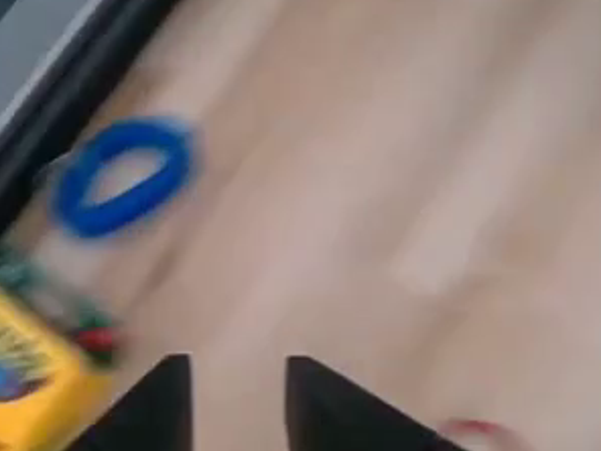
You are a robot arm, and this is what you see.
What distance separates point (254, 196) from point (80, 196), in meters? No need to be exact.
About 0.07 meters.
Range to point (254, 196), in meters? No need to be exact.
About 0.25 meters.
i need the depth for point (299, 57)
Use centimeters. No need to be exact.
About 27 centimeters.
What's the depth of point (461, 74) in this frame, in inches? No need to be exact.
About 10 inches.
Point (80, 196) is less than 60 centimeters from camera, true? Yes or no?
Yes.
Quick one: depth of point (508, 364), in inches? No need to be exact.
About 9 inches.
